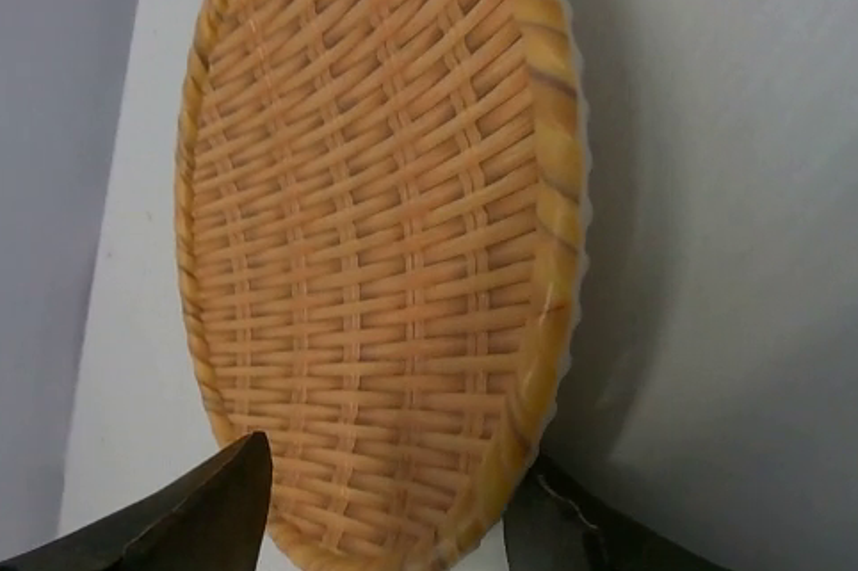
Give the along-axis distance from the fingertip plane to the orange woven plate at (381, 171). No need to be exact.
Looks like 6 centimeters.
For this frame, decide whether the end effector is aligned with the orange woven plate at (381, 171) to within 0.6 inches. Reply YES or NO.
NO.
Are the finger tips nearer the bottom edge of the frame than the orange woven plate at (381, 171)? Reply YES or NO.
YES.
